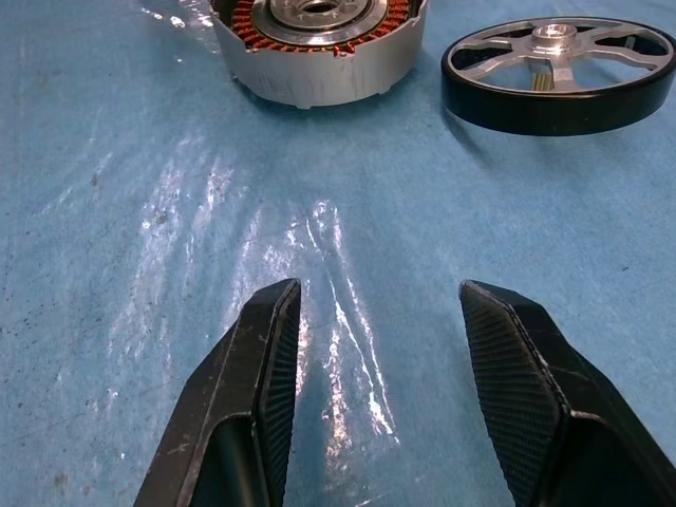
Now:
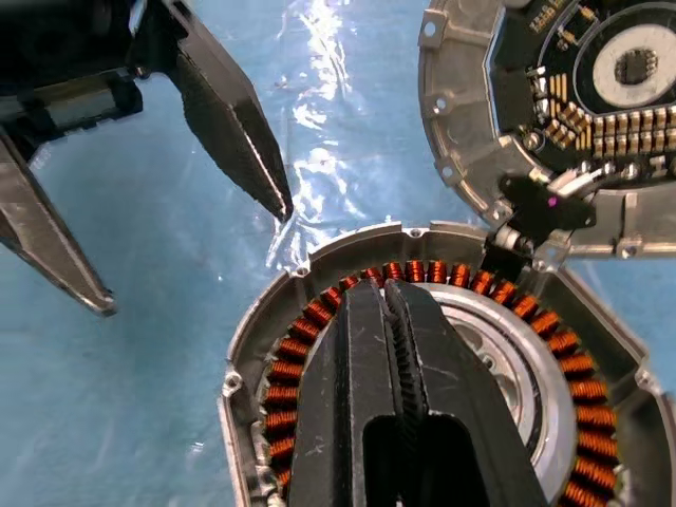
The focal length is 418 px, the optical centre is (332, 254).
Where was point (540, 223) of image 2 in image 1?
out of view
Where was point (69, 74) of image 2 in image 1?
out of view
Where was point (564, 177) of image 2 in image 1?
out of view
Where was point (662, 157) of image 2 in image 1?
out of view
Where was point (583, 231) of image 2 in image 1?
out of view
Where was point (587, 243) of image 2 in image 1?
out of view
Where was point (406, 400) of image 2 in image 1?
on the gripper
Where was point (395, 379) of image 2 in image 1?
on the gripper
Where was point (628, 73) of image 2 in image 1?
out of view
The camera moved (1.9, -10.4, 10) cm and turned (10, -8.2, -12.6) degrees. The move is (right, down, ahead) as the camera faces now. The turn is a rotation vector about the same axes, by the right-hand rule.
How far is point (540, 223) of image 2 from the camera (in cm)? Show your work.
Match in image 1: out of view, so can't triangulate
Depth: about 10.5 cm
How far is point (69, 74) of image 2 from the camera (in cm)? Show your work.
Match in image 1: out of view, so can't triangulate
Depth: about 12.0 cm
